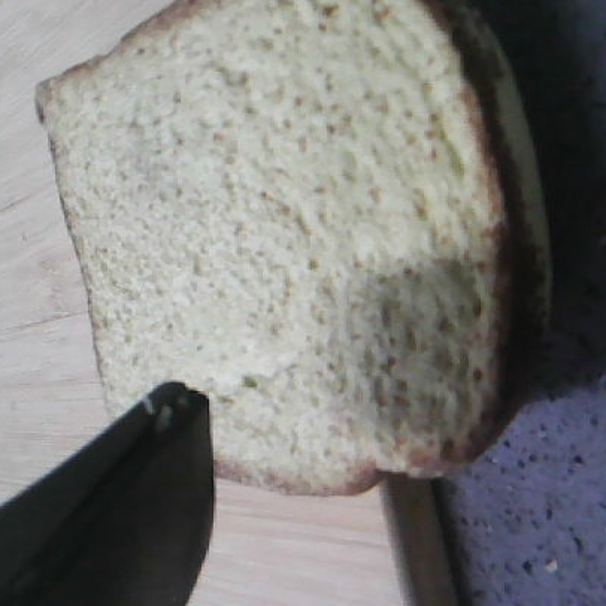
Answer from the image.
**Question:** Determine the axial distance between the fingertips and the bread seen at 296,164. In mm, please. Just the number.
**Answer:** 48

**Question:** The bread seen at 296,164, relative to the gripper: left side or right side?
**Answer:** left

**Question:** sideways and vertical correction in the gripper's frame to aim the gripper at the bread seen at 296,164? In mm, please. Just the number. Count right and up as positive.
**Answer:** [-24, 30]

